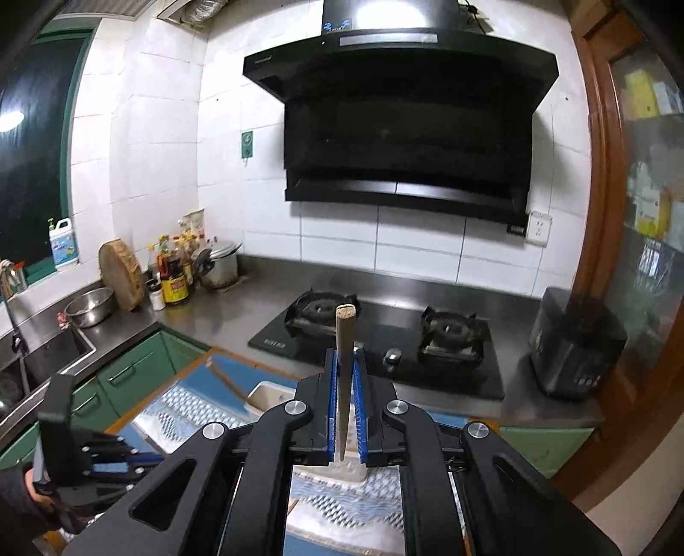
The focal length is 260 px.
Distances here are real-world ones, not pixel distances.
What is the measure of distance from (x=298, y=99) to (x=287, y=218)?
1.664 feet

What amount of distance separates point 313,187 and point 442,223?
1.623ft

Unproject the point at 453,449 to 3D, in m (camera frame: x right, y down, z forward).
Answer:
(0.034, 0.047, 0.063)

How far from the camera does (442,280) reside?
3.113 ft

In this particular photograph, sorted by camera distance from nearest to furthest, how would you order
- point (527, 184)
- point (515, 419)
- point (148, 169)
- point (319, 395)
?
1. point (319, 395)
2. point (515, 419)
3. point (527, 184)
4. point (148, 169)

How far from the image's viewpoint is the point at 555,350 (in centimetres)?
49.4

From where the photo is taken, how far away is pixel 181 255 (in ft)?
3.219

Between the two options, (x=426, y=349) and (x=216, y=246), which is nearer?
(x=426, y=349)

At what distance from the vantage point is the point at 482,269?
0.885 meters

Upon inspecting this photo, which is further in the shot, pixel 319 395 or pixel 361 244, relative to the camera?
pixel 361 244

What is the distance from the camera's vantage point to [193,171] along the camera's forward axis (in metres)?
1.137

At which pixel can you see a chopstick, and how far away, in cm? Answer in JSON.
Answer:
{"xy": [344, 342], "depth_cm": 10.7}

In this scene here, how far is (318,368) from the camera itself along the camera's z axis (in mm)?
672

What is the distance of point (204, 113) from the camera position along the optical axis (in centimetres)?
101.6

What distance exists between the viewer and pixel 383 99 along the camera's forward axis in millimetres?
689

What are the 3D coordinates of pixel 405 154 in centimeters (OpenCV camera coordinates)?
(20.7, -43.9, 74.7)

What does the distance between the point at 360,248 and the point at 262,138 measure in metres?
0.656

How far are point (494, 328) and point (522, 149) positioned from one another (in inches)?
25.12
